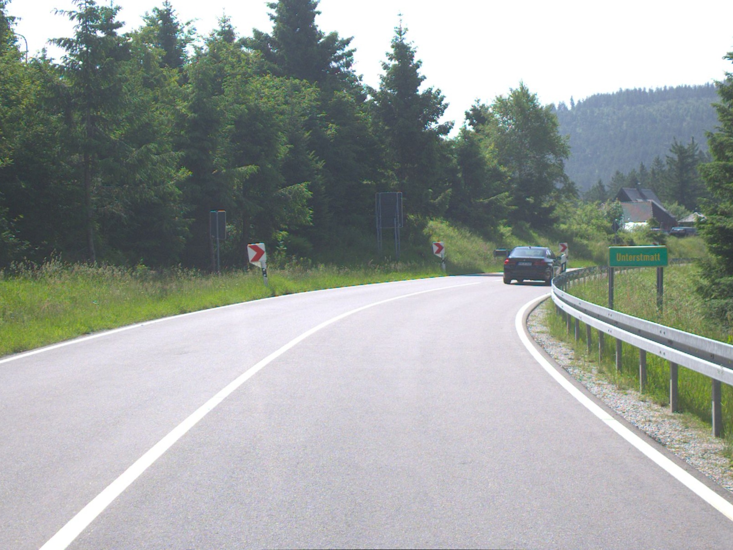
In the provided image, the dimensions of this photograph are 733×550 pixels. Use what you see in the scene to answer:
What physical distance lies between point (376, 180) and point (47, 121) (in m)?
33.7

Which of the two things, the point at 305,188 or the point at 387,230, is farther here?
the point at 387,230

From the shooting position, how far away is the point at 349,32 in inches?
3074

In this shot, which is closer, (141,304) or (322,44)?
(141,304)

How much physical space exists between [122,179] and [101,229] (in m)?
7.39

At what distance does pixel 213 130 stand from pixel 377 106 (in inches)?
851

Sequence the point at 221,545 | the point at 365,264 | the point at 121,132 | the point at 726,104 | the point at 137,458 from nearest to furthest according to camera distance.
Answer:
the point at 221,545 → the point at 137,458 → the point at 726,104 → the point at 121,132 → the point at 365,264

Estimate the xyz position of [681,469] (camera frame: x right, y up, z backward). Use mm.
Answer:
(2258, -1383, -11225)

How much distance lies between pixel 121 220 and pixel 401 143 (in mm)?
28786

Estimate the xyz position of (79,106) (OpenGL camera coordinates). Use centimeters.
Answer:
(-845, 494, -4632)

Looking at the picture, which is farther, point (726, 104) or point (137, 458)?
point (726, 104)

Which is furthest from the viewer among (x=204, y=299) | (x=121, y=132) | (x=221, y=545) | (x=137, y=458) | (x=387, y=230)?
(x=387, y=230)

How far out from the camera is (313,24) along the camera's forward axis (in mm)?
79328

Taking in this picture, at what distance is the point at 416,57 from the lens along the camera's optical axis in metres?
79.2

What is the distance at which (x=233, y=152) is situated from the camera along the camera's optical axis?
2353 inches

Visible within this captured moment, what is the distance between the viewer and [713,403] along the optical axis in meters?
15.0

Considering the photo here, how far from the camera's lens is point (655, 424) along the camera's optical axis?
1390cm

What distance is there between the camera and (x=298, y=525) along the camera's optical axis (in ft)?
28.1

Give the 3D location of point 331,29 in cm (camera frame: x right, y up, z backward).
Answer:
(-178, 1234, -7935)

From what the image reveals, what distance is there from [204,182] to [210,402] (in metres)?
43.3

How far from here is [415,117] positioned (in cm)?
7744

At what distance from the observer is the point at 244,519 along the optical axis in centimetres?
864

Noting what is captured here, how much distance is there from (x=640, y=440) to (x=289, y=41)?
6820 cm
